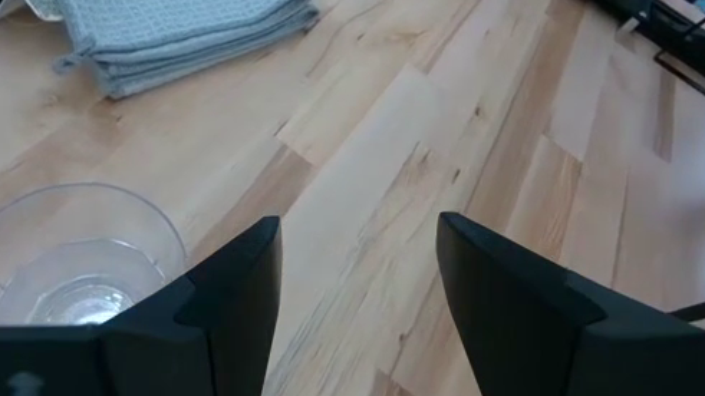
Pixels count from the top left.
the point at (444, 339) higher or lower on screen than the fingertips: lower
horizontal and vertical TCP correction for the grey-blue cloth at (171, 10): 0.110 metres left and 0.039 metres up
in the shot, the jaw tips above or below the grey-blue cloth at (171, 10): below
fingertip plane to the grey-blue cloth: 0.239 metres
